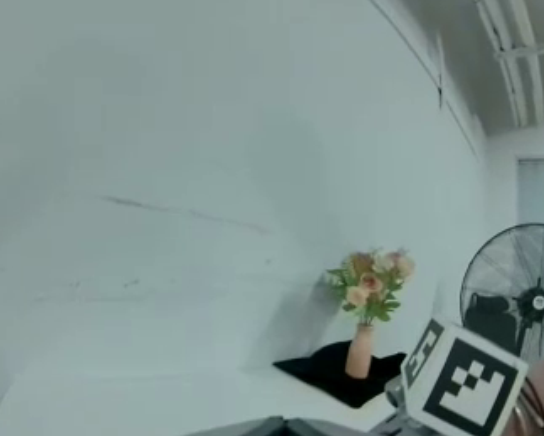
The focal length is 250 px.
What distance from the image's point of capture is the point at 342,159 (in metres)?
0.73

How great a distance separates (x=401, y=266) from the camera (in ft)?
1.52

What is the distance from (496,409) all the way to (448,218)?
1.49 meters

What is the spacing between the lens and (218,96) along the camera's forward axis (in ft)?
1.71

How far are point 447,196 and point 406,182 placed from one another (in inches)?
21.07

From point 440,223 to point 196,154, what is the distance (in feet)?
4.11

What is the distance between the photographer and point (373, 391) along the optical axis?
0.43 meters

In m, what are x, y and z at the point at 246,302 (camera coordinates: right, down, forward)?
(-0.055, 0.175, 0.513)

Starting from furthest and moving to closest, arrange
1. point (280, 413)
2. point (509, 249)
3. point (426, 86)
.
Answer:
point (426, 86)
point (509, 249)
point (280, 413)

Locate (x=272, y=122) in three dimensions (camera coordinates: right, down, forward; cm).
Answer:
(-0.1, -22.0, 59.3)

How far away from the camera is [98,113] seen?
39.2 cm

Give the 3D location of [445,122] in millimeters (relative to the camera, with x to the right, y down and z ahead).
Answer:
(990, -624, 1348)

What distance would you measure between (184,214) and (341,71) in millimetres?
658

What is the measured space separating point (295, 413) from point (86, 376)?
1.199 ft

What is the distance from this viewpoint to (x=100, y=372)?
33.5cm

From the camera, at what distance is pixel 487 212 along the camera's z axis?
201.7cm

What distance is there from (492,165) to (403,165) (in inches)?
78.56

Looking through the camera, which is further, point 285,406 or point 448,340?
point 285,406

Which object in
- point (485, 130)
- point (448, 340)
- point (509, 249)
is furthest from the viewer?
point (485, 130)

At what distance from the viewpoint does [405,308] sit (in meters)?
0.94

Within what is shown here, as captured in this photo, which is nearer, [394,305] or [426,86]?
[394,305]

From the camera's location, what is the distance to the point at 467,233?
5.089ft

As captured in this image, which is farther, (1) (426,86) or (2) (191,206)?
(1) (426,86)
